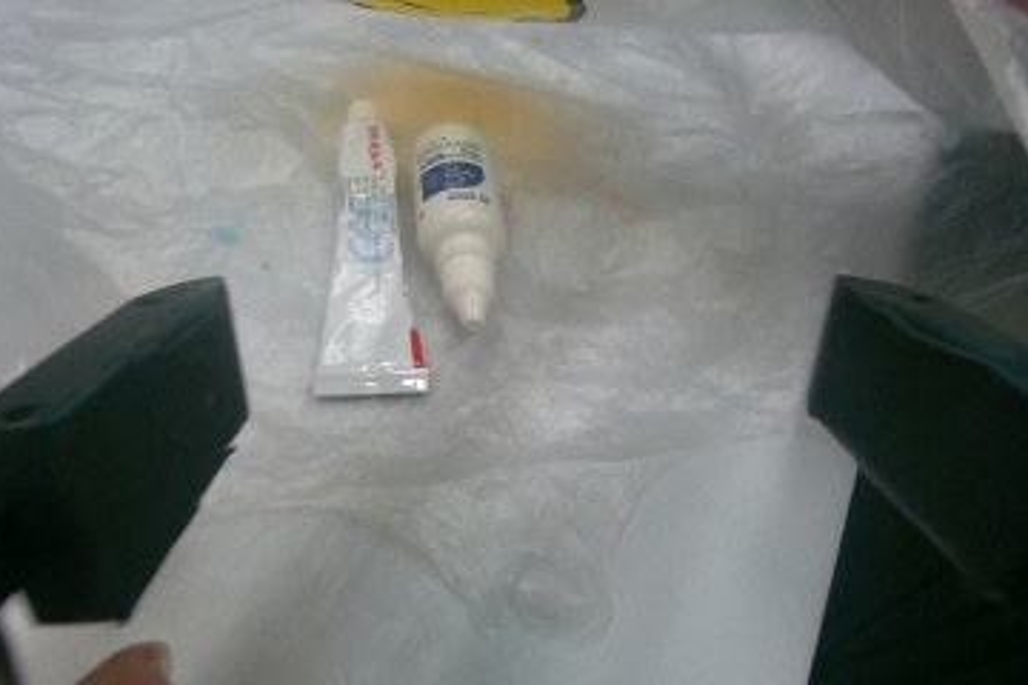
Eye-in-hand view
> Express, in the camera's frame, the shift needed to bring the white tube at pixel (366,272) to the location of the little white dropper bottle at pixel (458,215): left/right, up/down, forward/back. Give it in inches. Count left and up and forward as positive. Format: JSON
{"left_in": -1.2, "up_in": 0.7, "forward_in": -0.2}
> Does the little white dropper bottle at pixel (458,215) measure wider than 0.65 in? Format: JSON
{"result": true}
